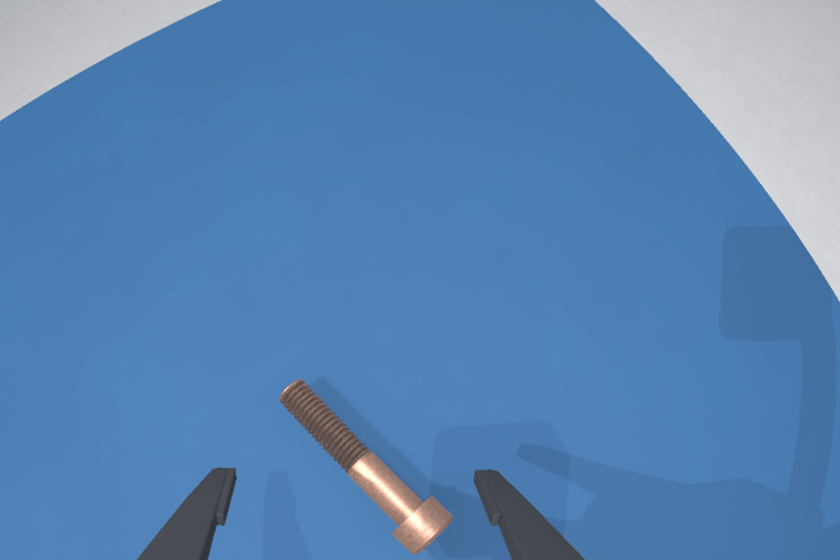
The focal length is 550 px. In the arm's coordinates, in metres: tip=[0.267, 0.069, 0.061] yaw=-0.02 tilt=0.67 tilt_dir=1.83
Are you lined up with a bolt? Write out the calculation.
Bolt: at (368, 471)
Going straight down, the gripper lands at: (366, 479)
Offset right in the picture ≈ 0.000 m
Offset up in the picture ≈ 0.003 m
Picture right, in the arm's axes = (cos(yaw), sin(yaw)) = (cos(-0.02), sin(-0.02)) = (1.000, -0.020)
Picture up, in the arm's axes = (-sin(yaw), cos(yaw)) = (0.020, 1.000)
Move = offset right * picture right + offset up * picture up = 0.000 * (1.000, -0.020) + 0.003 * (0.020, 1.000) = (0.000, 0.003) m
Goal = tip + move = (0.267, 0.069) + (0.000, 0.003) = (0.267, 0.072) m
Distance to move = sqrt(0.000^2 + 0.003^2) = 0.003 m
Lined up (within 0.02 m)? 0.003 < 0.02, so yes
